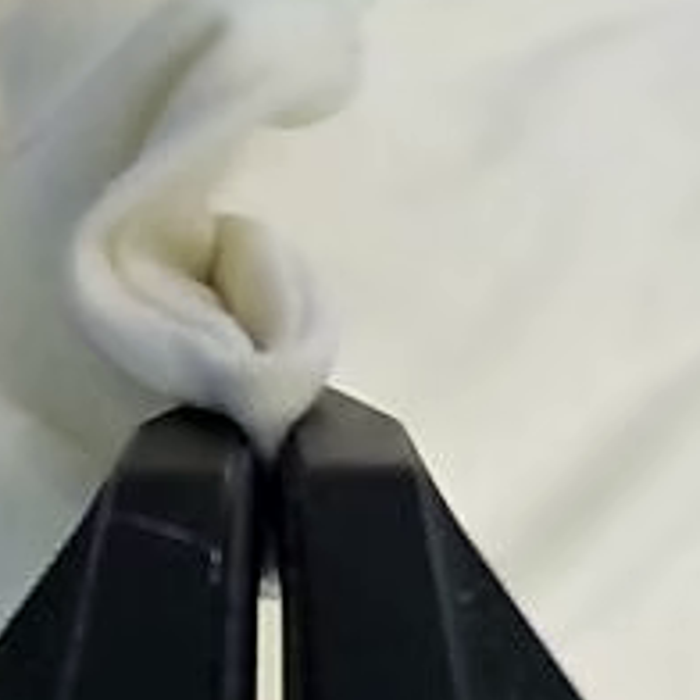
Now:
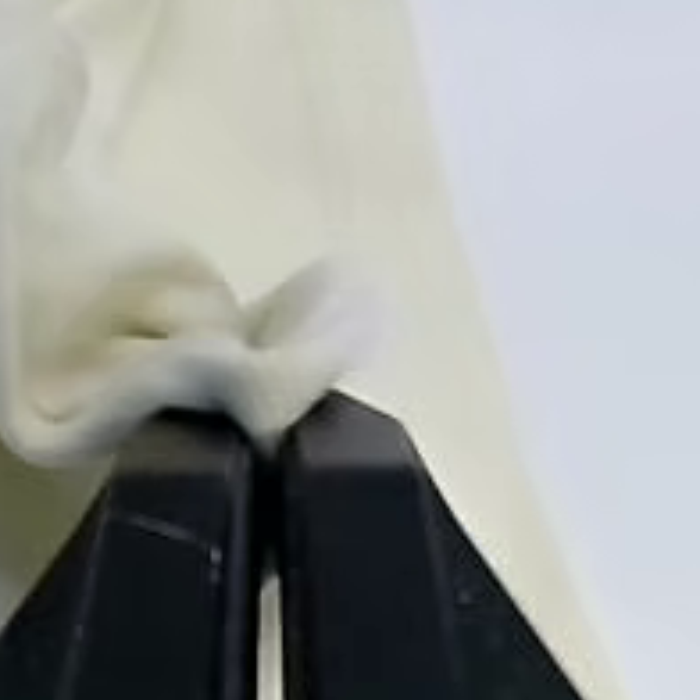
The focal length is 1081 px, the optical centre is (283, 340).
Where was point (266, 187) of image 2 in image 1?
[692, 393]
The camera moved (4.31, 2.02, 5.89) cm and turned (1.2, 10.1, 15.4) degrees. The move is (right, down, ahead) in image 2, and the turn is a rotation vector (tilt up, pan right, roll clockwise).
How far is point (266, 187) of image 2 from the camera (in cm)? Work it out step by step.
Match in image 1: (692, 393)
Lens distortion: small
Without the rotation = (692, 393) rotated by (-1.2, -10.1, -15.4) degrees = (490, 332)
Parallax in x = 490 - 266 = 224 px
Pixels from centre = 490 - 283 = 207 px
Depth = (focal length × move right - pixels from centre × move ahead) / parallax = (1081 × 4.31 - 207 × 5.89) / 224 = (4659.11 - 1219.23) / 224 = 3439.88 / 224 = 15.4 cm
